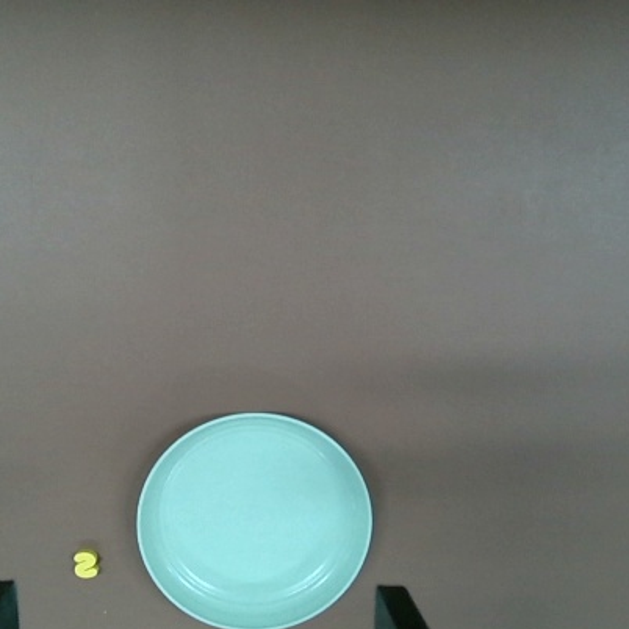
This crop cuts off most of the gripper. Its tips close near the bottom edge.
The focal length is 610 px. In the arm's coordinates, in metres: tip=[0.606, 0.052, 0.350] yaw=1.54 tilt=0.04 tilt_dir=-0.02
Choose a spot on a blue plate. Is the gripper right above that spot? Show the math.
Blue plate: pixel (254, 512)
Where the gripper would land: (224, 383)
Gap right in the picture ~ 0.024 m
Gap up in the picture ~ -0.114 m
Picture right, in the arm's axes = (cos(yaw), sin(yaw)) = (cos(1.54), sin(1.54)) = (0.031, 1.000)
Picture up, in the arm's axes = (-sin(yaw), cos(yaw)) = (-1.000, 0.031)
Move = gap right * picture right + gap up * picture up = 0.024 * (0.031, 1.000) + (-0.114) * (-1.000, 0.031) = (0.115, 0.020) m
Goal = tip + move = (0.606, 0.052) + (0.115, 0.020) = (0.721, 0.072) m
Length of the move = sqrt(0.115**2 + 0.020**2) = 0.117 m
Lined up (within 0.02 m)? 0.117 >= 0.02, so no
